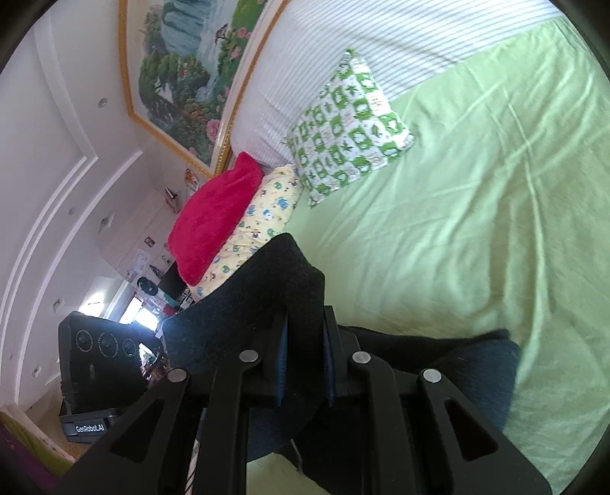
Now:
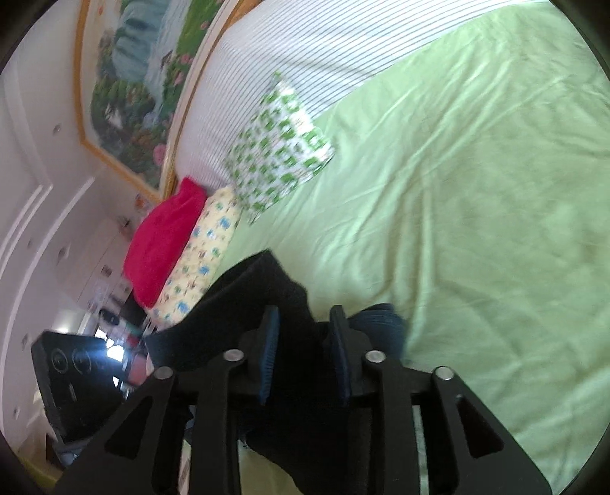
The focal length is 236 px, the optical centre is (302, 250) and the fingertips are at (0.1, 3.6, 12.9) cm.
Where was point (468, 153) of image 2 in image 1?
[574, 166]
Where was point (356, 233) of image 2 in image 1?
[450, 234]
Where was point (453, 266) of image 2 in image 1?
[569, 292]
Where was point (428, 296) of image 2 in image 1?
[542, 323]
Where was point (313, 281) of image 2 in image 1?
[399, 284]
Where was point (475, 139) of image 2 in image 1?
[579, 152]
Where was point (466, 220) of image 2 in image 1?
[580, 242]
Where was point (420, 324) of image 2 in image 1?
[532, 354]
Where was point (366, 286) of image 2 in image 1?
[466, 298]
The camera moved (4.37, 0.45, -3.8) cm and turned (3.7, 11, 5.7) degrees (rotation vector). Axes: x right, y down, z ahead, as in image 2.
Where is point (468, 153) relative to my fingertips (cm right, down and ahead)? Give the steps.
Match in image 1: (574, 166)
Lens distortion: too large to triangulate
Depth by eye ≈ 15.5 cm
Right of the camera ≈ 14.5 cm
Down from the camera ≈ -8.5 cm
From the fingertips = (right, down, depth) - fingertips = (14.5, -8.5, 15.5) - (0.1, 3.6, 12.9) = (14.4, -12.1, 2.6) cm
Between the fingers? no
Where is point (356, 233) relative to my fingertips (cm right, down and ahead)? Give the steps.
Match in image 1: (450, 234)
Lens distortion: too large to triangulate
Depth by eye ≈ 26.4 cm
Right of the camera ≈ 6.2 cm
Down from the camera ≈ -2.0 cm
From the fingertips = (right, down, depth) - fingertips = (6.2, -2.0, 26.4) - (0.1, 3.6, 12.9) = (6.1, -5.6, 13.5) cm
Between the fingers? no
